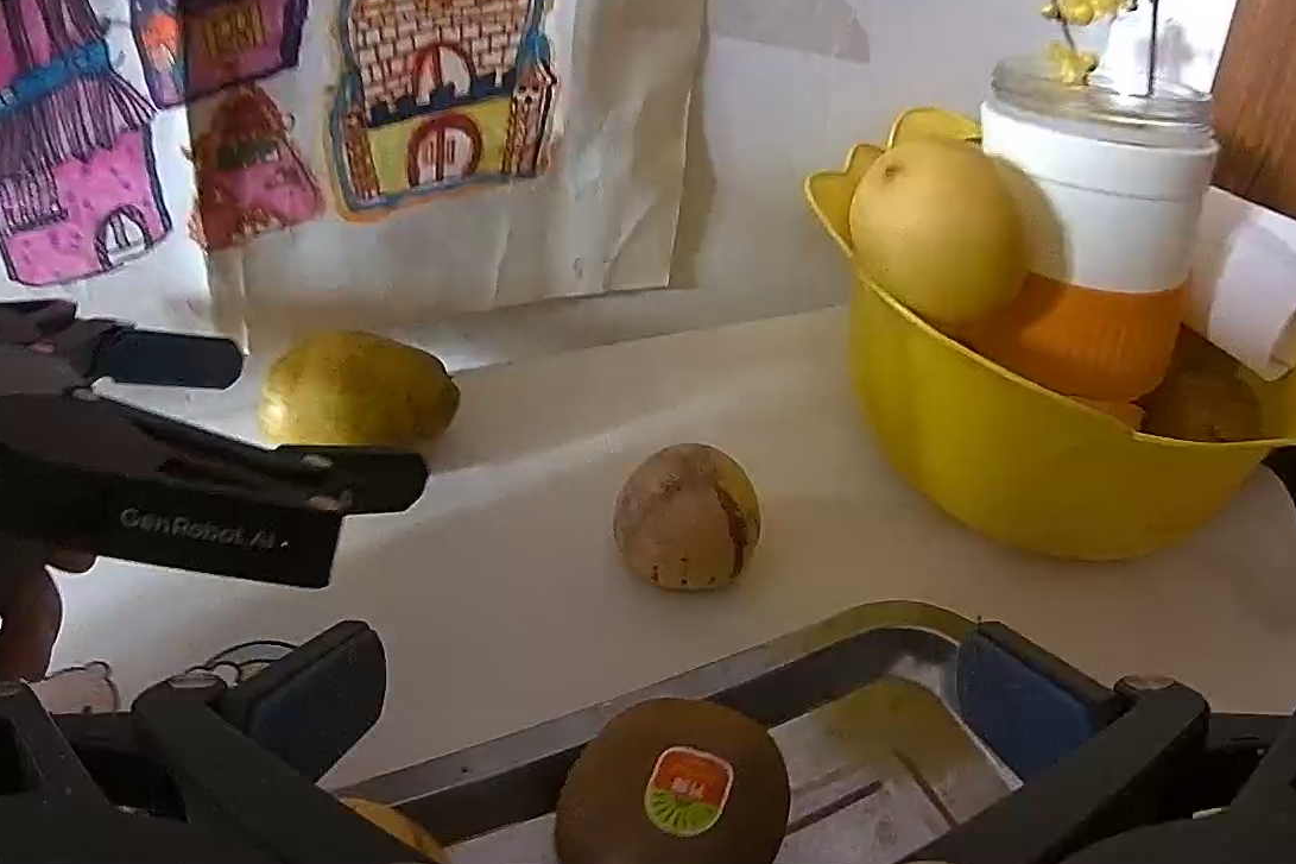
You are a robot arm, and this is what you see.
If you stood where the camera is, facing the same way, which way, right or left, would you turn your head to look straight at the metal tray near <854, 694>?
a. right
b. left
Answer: a
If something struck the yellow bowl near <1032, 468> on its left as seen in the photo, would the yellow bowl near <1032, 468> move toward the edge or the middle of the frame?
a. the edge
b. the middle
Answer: a
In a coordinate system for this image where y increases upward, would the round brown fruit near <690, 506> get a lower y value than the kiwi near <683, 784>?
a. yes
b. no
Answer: b
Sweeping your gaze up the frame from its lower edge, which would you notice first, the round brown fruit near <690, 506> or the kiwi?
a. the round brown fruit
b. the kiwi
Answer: b
